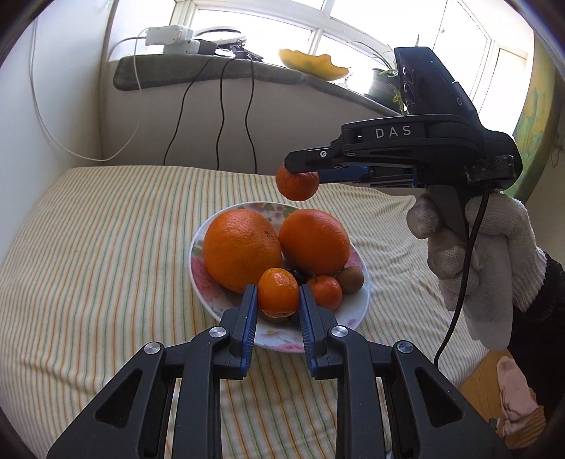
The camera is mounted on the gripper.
[request] one word, left or right: which side of the small orange near (277, 289) is the striped cloth near (95, 282) on in the picture?
[reply] Left.
[request] For a robot that picked up the striped cloth near (95, 282), which way would it carry it to reach the bigger orange near (240, 247), left or right in the frame?
[reply] Right.
[request] Is the 10 mm opening of the gripper too small for the small orange near (277, 289)? Write 1 for yes and 0 for no.
[reply] 1
